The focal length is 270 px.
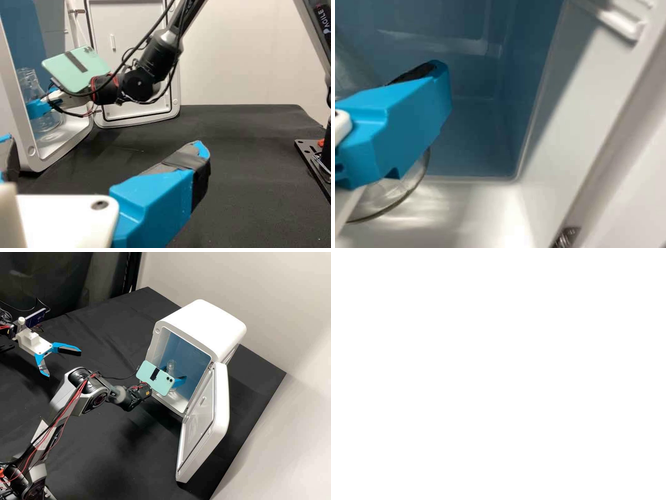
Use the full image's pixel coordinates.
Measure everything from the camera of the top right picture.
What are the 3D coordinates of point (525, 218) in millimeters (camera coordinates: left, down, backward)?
(-19, 73, -212)

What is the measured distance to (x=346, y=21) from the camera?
26.5 centimetres

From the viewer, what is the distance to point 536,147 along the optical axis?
20.1cm

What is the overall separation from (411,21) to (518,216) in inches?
8.37

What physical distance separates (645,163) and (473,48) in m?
0.23

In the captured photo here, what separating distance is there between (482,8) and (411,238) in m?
0.22

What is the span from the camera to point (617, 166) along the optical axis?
5.06 inches

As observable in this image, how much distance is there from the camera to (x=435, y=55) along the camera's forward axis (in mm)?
300

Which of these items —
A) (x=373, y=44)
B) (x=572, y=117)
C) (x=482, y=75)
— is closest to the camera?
(x=572, y=117)

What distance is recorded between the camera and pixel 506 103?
28.8 centimetres

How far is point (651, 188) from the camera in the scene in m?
0.12

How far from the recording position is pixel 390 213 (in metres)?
0.20

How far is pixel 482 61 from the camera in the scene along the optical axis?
1.021 ft

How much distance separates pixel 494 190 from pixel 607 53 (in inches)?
5.96

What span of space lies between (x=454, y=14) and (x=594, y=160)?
8.48 inches

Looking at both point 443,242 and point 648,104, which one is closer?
point 648,104

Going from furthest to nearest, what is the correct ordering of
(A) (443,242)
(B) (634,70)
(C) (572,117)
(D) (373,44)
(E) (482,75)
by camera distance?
(E) (482,75), (D) (373,44), (A) (443,242), (C) (572,117), (B) (634,70)

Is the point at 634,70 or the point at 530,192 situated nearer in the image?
the point at 634,70

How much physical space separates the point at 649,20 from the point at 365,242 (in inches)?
7.94

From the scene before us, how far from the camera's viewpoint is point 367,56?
29.0cm

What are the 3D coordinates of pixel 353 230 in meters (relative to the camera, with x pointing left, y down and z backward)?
(0.101, 0.073, -0.187)

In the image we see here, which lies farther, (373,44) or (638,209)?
(373,44)

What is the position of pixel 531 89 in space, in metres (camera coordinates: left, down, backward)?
(-0.024, -0.027, -0.214)
